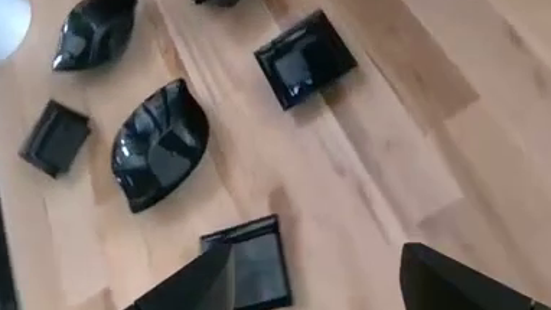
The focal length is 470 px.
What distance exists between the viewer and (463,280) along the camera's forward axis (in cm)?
8.2

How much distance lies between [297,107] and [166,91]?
10.8 centimetres

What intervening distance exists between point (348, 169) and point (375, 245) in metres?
0.057

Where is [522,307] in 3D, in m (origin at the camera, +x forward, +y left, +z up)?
(0.070, -0.038, -0.024)

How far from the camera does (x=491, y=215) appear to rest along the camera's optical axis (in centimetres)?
28.0

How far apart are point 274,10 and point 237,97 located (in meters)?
0.081

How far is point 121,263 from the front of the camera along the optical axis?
0.374 m

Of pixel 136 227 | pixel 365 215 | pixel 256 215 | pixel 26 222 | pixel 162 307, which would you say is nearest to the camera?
pixel 162 307

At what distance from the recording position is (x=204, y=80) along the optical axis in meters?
0.404

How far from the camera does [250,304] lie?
31.2 centimetres

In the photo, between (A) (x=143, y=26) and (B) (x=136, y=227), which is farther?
(A) (x=143, y=26)

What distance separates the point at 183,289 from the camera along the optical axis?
0.079 m

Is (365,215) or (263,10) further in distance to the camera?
(263,10)

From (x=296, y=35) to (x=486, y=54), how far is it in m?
0.138

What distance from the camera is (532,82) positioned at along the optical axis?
0.297m

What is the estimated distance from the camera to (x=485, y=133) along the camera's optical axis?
0.298 metres

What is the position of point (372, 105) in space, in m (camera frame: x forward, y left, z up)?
(0.335, -0.070, 0.035)
